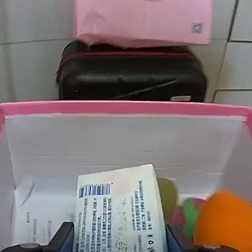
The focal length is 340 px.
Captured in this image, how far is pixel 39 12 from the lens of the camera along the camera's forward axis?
0.85 metres

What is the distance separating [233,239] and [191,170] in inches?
6.43

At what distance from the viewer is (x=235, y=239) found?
14.7 cm

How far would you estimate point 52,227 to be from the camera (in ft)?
0.94

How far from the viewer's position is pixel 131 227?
13.8cm

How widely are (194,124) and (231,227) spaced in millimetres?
138

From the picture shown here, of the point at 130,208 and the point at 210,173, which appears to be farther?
the point at 210,173

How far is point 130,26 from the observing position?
2.500 ft

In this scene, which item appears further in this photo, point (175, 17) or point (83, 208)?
point (175, 17)

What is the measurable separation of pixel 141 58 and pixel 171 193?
22.42 inches

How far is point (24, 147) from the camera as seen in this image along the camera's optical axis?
27.4 cm

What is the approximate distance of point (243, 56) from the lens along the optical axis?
1.06 m

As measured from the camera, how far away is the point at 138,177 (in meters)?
0.16

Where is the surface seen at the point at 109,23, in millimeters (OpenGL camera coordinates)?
(-35, 232, -753)

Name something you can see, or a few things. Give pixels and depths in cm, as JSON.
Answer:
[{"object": "white tissue pack", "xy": [119, 239], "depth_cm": 13.4}, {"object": "open pink box", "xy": [114, 109], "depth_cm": 26.4}]

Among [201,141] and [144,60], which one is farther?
[144,60]

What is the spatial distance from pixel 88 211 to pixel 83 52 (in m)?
0.71

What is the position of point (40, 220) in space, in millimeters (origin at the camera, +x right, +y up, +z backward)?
(-76, -83, -291)
